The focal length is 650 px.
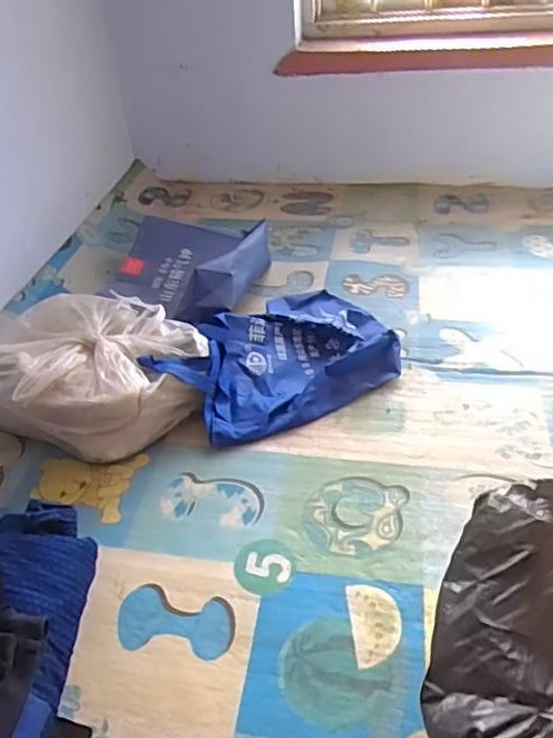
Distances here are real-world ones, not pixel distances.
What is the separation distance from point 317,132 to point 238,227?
0.407 meters

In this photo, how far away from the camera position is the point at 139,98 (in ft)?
5.671

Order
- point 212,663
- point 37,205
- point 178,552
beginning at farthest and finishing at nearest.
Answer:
1. point 37,205
2. point 178,552
3. point 212,663

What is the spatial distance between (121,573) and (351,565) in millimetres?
302

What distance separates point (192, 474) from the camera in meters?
0.986

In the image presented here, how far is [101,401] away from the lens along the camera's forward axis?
948 mm

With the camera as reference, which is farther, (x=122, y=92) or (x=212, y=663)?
(x=122, y=92)

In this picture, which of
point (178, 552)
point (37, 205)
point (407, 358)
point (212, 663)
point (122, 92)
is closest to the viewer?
point (212, 663)

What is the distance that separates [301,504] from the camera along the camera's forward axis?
0.920m

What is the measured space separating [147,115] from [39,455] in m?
1.116

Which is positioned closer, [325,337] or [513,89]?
[325,337]

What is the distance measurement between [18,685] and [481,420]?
0.753 meters

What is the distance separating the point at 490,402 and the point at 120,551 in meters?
0.630

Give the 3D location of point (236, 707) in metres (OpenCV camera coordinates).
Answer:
(-0.044, 0.371, 0.710)

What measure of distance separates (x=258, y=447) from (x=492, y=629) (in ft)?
1.638

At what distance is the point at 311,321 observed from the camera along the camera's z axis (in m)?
1.194

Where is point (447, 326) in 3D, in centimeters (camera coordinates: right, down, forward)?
(33.2, -8.3, 126.4)

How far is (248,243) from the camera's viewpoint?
4.385 ft

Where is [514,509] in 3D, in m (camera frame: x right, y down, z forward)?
(0.241, 0.142, 0.660)

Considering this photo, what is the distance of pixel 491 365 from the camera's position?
1.166m

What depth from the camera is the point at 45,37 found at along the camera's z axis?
4.499 ft

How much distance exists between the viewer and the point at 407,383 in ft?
3.712

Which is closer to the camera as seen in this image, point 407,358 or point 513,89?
point 407,358
